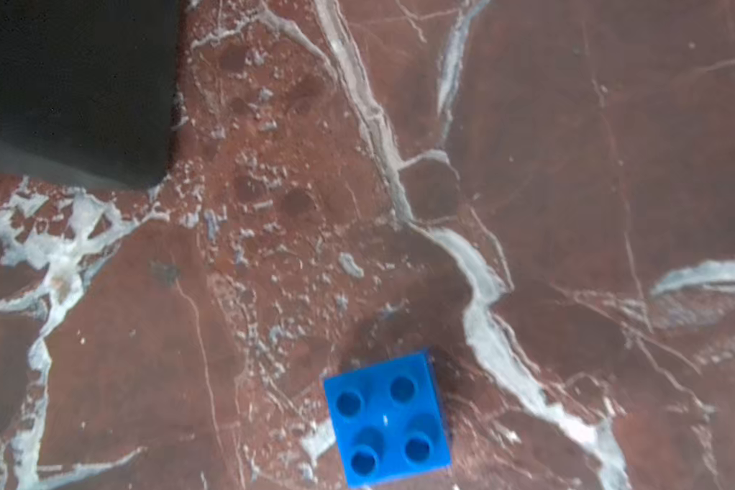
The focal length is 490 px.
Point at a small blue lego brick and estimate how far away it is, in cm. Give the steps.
Position in the image: (382, 400)
Edges: (335, 433), (439, 408)
Span in pixels = √((439 − 335)² + (433 − 408)²) = 107 px
Physical span ≈ 3.2 cm
Depth = focal length × physical span ÷ span in pixels = 490 × 3.2 ÷ 107 = 14.7 cm
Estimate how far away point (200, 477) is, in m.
0.174
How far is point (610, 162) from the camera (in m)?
0.150
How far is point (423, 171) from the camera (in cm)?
16.0
